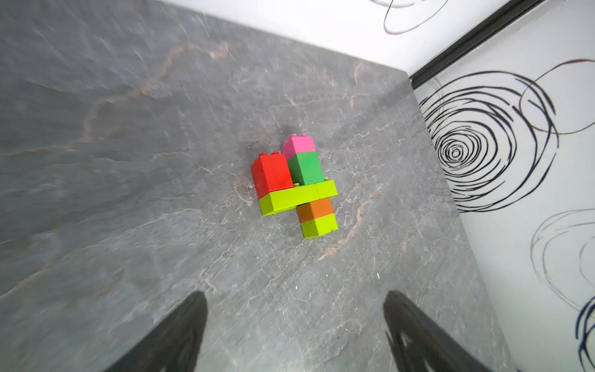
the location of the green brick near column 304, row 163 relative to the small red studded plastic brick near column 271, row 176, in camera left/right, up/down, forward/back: 3.7 cm to the right, 1.6 cm up and 2.9 cm forward
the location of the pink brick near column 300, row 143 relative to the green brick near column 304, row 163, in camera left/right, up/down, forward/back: 0.5 cm to the left, 2.3 cm up and 0.4 cm forward
